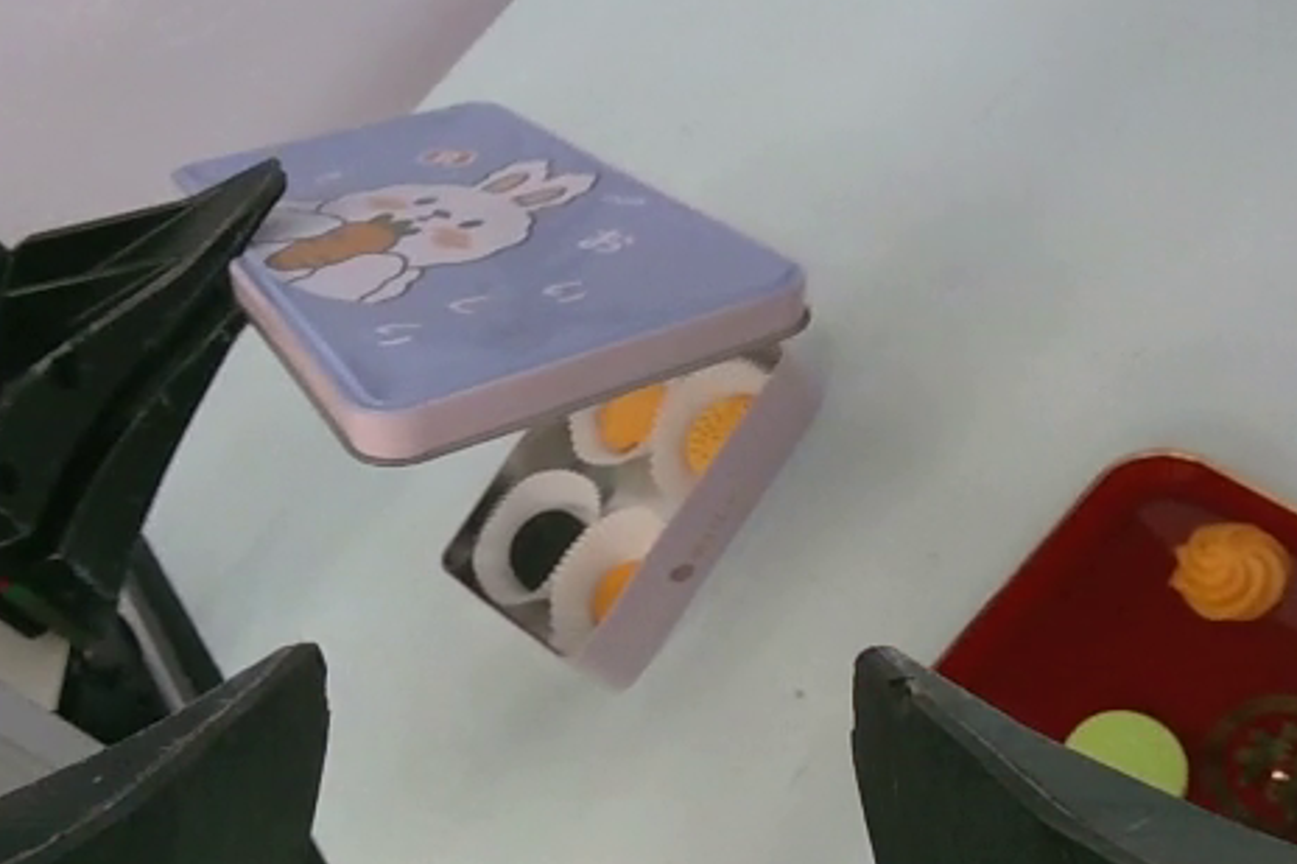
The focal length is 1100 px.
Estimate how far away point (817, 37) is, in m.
0.67
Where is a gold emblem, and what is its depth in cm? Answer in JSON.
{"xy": [1290, 767], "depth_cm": 39.6}
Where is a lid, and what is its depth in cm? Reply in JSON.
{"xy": [457, 278], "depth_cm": 26.5}
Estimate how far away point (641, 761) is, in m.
0.53
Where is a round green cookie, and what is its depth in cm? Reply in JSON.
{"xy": [1127, 742], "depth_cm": 41.8}
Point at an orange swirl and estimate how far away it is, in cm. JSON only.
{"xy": [1234, 571], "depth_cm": 42.1}
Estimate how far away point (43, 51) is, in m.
0.73
